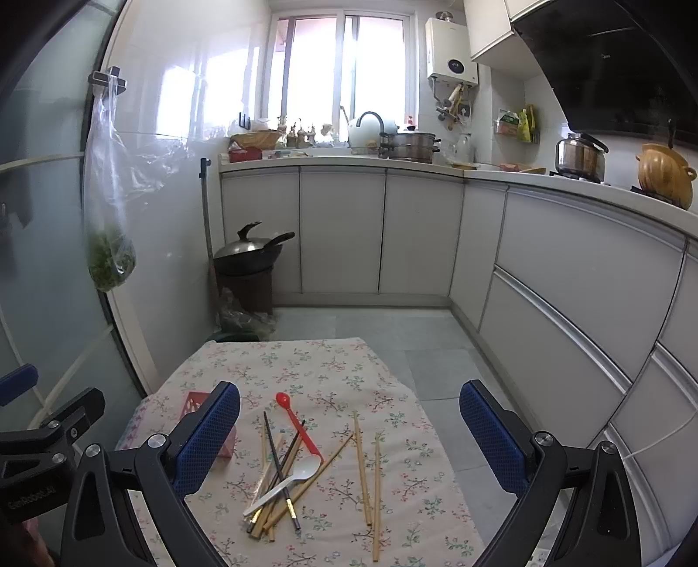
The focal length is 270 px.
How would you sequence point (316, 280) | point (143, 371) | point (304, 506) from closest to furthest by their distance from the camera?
point (304, 506) < point (143, 371) < point (316, 280)

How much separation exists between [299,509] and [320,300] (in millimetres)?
1166

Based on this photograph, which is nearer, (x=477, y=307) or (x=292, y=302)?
(x=477, y=307)

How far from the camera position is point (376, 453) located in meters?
0.41

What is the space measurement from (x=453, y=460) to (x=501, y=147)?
1657 millimetres

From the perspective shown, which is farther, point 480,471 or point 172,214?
point 172,214

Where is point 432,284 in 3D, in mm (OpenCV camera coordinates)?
(442, -122, 1406)

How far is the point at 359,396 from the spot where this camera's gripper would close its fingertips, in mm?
429

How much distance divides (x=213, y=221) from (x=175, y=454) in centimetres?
125.9

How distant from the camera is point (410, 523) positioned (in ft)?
0.96

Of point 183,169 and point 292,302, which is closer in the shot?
point 183,169

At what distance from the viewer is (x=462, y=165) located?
1.35m

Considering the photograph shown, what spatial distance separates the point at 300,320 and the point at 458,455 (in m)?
0.94

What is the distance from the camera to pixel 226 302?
106.2 centimetres

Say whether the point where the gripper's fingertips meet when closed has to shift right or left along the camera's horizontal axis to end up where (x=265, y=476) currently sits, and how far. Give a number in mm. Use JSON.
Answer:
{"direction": "left", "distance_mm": 139}

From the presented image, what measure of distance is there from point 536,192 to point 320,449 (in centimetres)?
90.9

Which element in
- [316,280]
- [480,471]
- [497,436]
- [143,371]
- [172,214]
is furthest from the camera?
[316,280]

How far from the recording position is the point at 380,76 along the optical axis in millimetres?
1370

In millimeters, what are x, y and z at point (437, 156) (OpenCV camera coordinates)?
(511, -885, 1352)

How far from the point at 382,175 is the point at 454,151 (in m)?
0.72

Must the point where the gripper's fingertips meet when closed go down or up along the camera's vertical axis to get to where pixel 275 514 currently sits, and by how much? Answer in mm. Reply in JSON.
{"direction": "down", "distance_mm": 268}

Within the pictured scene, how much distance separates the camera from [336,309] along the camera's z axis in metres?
1.43

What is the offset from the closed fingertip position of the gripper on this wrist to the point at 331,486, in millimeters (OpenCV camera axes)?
(-31, 245, 226)

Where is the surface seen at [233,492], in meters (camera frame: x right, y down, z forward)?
(-0.186, 0.294, 0.322)

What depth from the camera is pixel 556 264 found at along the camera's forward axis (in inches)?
23.48

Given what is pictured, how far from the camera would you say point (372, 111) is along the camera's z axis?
126.1cm

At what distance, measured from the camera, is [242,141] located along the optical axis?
3.599ft
